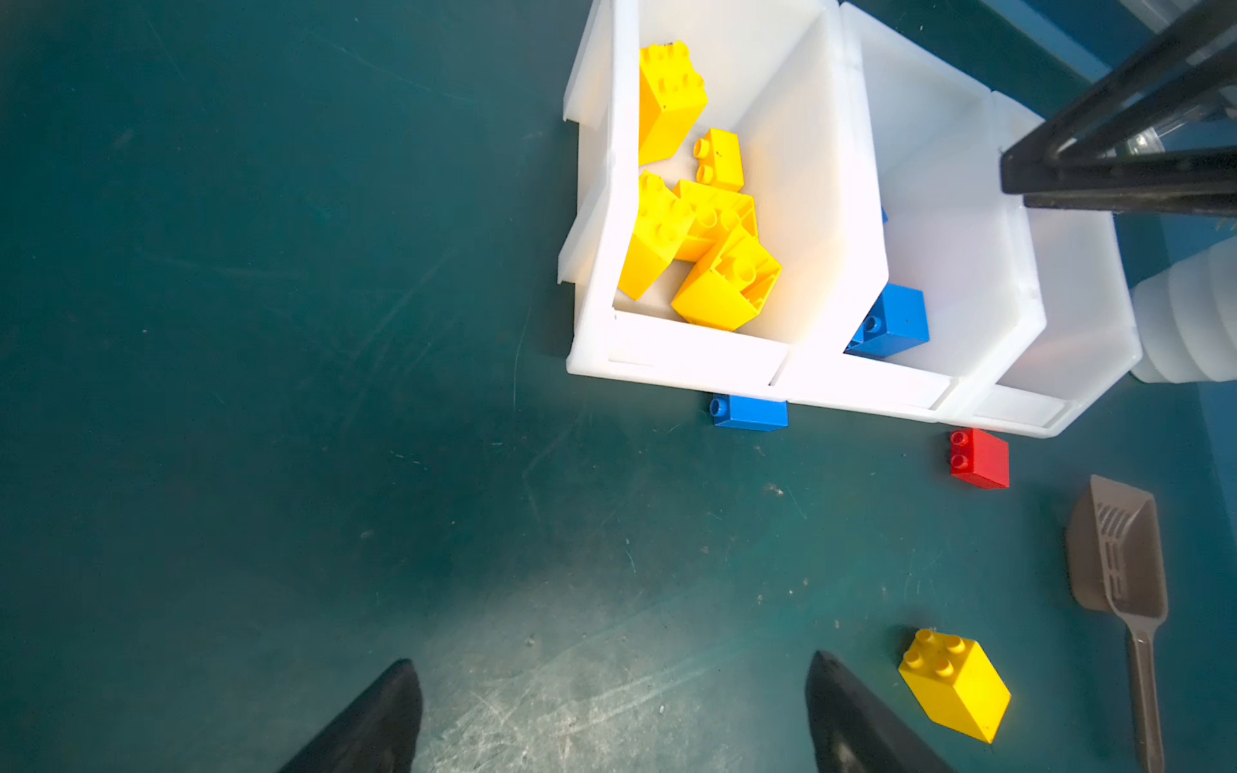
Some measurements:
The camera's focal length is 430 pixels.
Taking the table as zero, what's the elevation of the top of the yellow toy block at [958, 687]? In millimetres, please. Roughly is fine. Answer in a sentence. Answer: Measured up from the table, the highest point of the yellow toy block at [958, 687] is at 30 mm.
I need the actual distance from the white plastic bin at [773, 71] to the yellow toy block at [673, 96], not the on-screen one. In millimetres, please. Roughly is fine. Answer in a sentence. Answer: The vector from the white plastic bin at [773, 71] to the yellow toy block at [673, 96] has a length of 70 mm.
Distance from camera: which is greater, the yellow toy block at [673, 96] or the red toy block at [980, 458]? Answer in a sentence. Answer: Out of the yellow toy block at [673, 96] and the red toy block at [980, 458], the one further from the camera is the red toy block.
